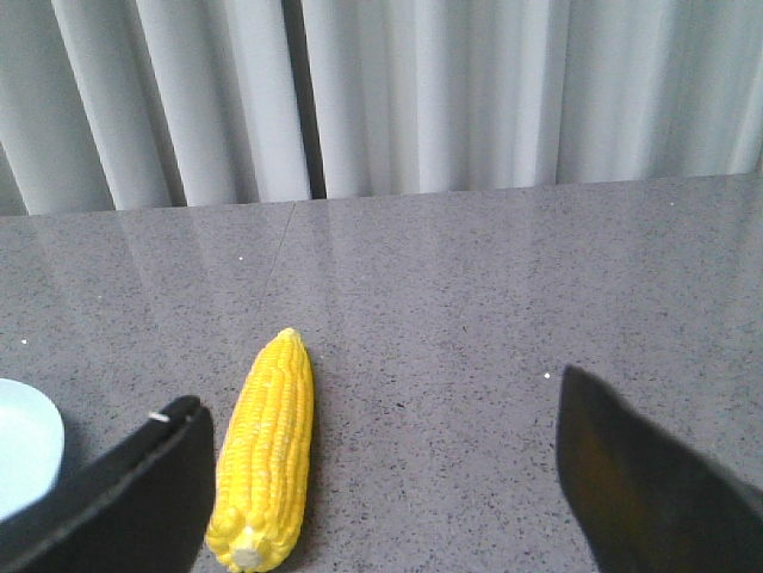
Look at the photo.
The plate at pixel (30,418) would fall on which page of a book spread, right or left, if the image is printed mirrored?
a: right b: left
a
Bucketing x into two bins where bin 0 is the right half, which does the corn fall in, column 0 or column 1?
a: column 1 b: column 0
a
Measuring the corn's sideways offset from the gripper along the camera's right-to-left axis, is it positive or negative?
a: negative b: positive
b
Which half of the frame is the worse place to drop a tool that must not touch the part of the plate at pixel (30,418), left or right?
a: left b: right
a
